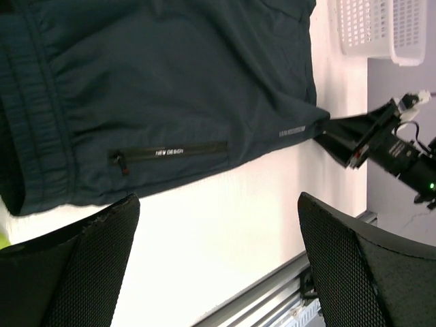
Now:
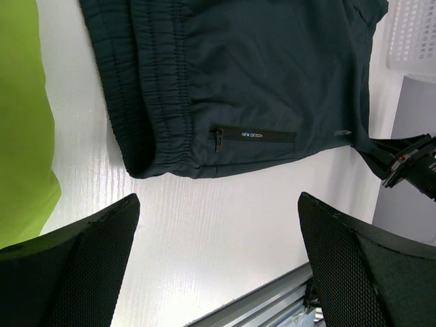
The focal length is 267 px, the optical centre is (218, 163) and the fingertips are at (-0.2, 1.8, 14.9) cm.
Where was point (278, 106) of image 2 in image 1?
[195, 118]
